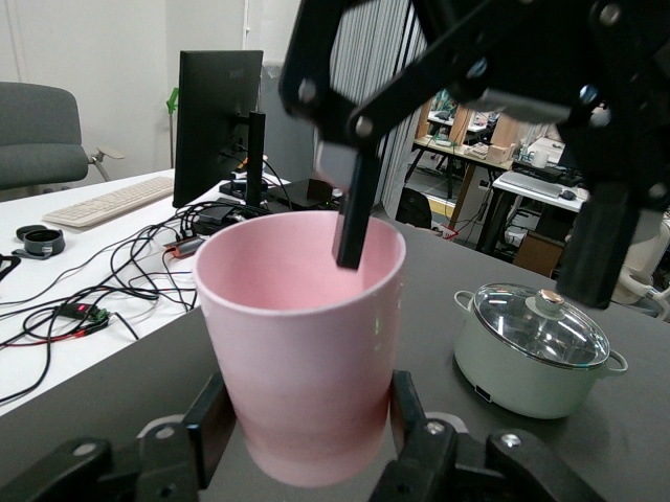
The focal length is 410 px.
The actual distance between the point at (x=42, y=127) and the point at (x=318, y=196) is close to 139cm.
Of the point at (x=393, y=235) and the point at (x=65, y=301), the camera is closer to the point at (x=393, y=235).
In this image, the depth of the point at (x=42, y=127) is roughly 179cm.
